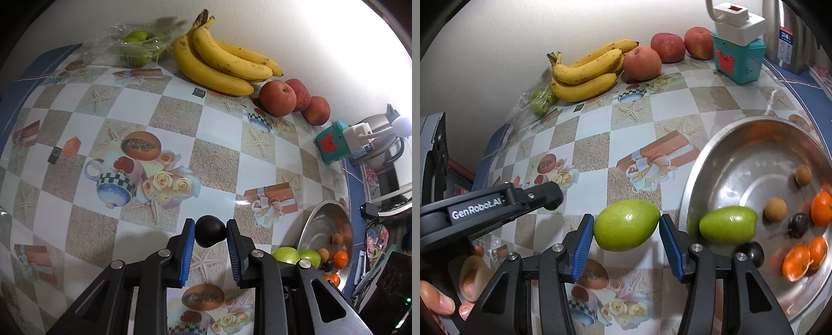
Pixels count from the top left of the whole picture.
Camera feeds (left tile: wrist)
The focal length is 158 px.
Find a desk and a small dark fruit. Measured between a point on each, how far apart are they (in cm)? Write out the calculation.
Desk: at (219, 165), depth ≈ 20.7 cm
Small dark fruit: at (210, 235), depth ≈ 11.7 cm
Offset across the image ≈ 6.4 cm
Depth offset = 20.7 − 11.7 = 9.0 cm
Distance = √(offset across the image² + depth offset²) = √(6.4² + 9.0²) = 11.0 cm
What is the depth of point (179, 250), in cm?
7.9
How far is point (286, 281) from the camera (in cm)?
6.1
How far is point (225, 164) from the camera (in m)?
0.21
